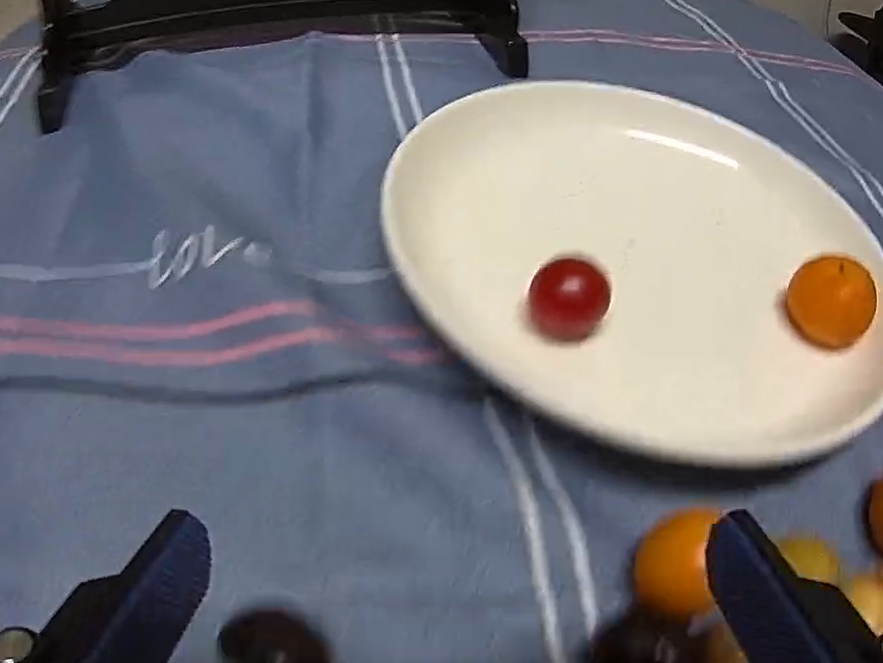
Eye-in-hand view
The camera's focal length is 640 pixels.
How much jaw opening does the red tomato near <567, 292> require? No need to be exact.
32 millimeters or so.
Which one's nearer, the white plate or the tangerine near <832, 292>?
The tangerine is nearer.
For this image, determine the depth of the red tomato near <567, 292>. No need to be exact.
It's about 236 millimeters away.
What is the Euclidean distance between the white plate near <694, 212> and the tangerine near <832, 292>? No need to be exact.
Best guess: 96 millimeters.
